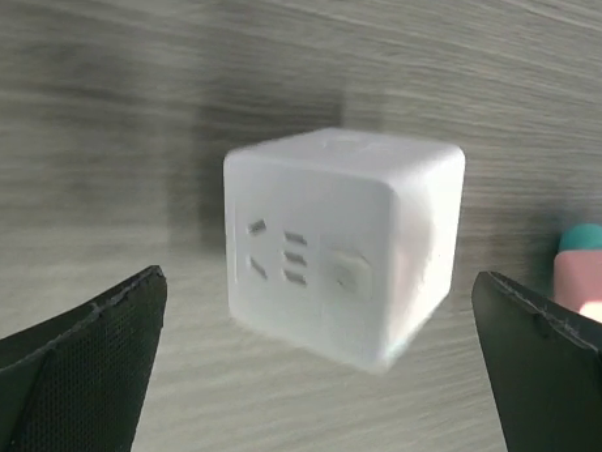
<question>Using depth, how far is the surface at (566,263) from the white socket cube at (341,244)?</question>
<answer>16.9 centimeters.</answer>
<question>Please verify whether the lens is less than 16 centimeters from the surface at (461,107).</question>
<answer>Nope.</answer>
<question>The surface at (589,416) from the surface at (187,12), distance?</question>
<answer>15.9 centimeters.</answer>
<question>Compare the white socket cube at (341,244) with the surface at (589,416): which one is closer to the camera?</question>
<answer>The surface at (589,416).</answer>
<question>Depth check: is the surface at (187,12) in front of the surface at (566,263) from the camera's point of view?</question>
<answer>Yep.</answer>
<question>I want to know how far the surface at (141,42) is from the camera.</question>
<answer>16.6 centimeters.</answer>
